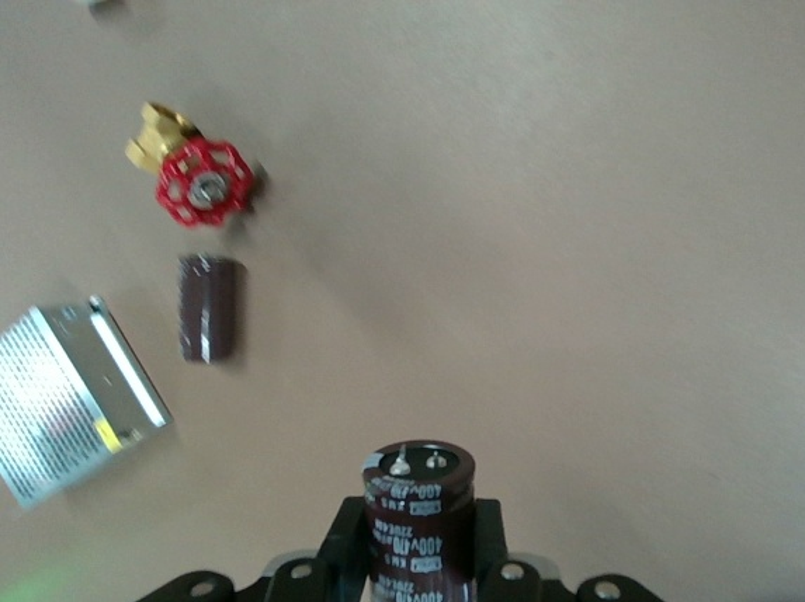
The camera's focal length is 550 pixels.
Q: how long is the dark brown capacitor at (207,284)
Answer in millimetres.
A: 62 millimeters.
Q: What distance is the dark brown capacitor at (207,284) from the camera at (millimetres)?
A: 315 millimeters.
